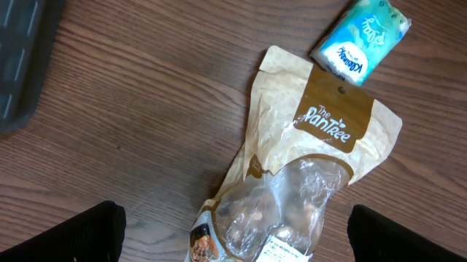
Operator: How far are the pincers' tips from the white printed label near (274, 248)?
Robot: 14.5 cm.
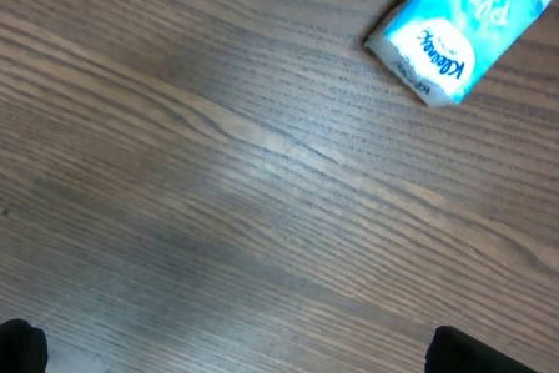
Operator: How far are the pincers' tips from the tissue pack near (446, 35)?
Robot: 17.6 cm.
